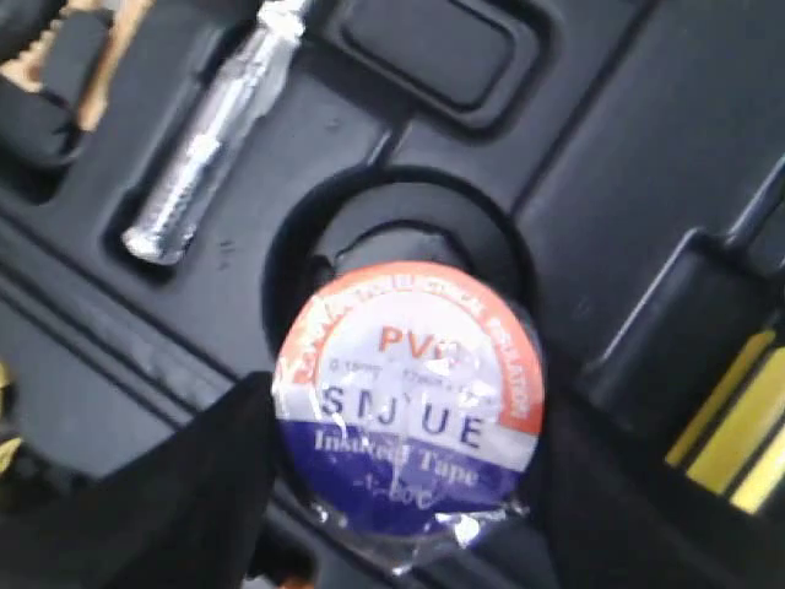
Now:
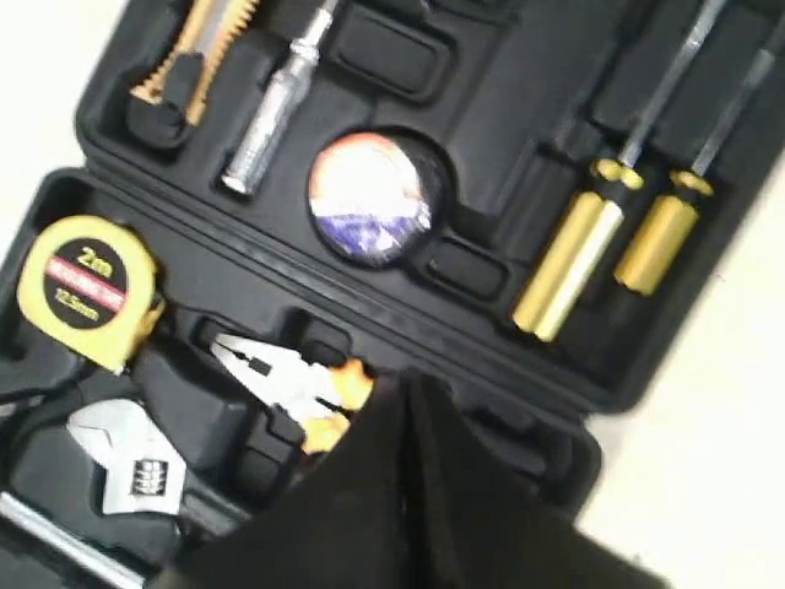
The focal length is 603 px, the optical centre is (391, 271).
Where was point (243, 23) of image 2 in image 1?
out of view
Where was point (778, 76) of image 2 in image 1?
out of view
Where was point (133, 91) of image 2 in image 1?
[3, 69]
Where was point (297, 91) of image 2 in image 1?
[261, 91]
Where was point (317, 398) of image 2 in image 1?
out of view
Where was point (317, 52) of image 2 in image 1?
[301, 23]
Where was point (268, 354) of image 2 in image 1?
hidden
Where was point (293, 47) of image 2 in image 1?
[263, 14]
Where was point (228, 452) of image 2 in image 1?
out of view
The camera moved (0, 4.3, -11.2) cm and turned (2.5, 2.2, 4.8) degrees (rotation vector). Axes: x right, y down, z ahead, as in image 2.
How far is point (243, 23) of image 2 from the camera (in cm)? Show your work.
Match in image 1: out of view, so can't triangulate
Estimated depth ~ 26.7 cm
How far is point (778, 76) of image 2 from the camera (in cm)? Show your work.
Match in image 1: out of view, so can't triangulate
Estimated depth ~ 23.5 cm
